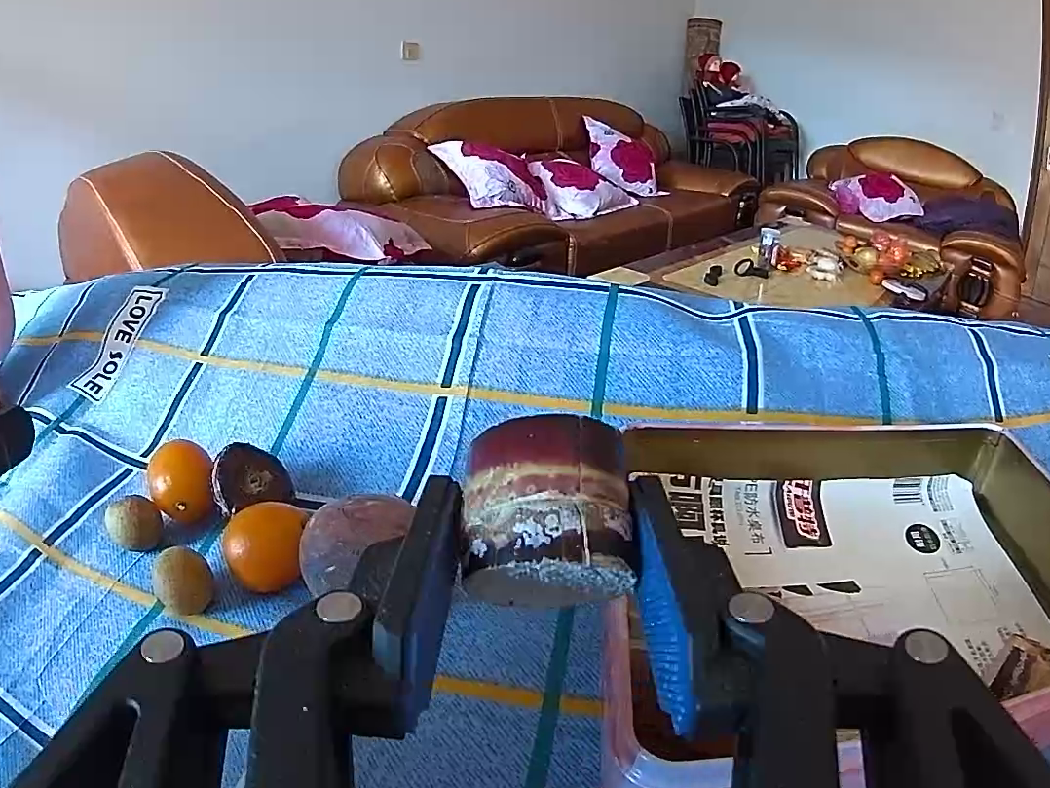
Would taping a card over the right half of the image leave the oranges mostly uncovered?
Yes.

Suppose the oranges is to be moved into the reddish-brown cut fruit chunk's column of the photo. Is the needed shift toward the right?
Yes.

